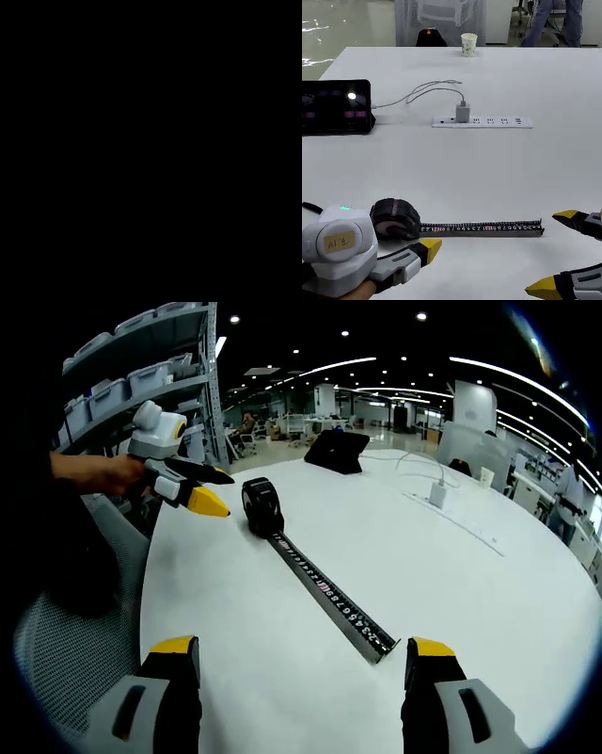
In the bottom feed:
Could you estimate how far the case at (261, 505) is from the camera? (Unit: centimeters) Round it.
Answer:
29
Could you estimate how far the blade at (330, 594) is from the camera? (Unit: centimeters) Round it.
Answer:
21
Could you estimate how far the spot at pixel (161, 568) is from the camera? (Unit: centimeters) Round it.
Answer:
27
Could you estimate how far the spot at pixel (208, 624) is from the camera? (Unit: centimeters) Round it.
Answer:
19
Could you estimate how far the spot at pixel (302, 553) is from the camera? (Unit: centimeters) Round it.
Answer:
27
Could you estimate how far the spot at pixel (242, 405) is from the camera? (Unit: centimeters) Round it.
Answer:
456
